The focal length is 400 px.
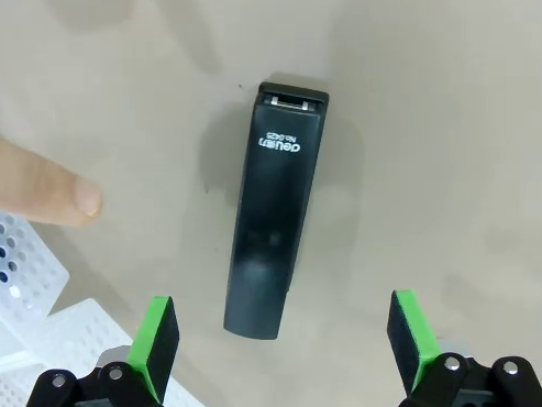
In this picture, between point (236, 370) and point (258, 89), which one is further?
point (236, 370)

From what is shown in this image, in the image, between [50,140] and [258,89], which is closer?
[258,89]

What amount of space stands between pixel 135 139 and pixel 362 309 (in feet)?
0.545

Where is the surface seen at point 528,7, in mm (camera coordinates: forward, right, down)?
(139, 117, -88)

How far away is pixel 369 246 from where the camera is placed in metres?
0.214

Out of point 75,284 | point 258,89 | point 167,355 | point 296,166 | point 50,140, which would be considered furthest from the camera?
point 75,284

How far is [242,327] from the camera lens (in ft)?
0.607

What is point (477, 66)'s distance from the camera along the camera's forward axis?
0.158m

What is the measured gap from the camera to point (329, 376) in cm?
27.6

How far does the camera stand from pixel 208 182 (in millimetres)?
208

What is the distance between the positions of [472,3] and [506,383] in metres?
0.150

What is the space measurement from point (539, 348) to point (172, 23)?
0.323 metres

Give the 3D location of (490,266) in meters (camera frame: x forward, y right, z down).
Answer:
(0.210, 0.130, 0.038)

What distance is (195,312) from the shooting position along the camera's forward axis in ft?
0.852

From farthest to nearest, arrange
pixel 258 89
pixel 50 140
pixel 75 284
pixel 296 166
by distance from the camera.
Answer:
pixel 75 284
pixel 50 140
pixel 258 89
pixel 296 166

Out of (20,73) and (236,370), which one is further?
(236,370)

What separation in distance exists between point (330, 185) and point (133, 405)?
0.141 metres

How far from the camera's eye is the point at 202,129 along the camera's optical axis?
0.634ft

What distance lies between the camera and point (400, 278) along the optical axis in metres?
0.222

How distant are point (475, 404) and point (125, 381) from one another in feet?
0.323

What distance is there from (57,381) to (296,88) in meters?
0.146

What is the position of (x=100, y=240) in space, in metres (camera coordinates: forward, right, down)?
(0.242, -0.110, 0.024)

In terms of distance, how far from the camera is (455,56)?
0.518 ft
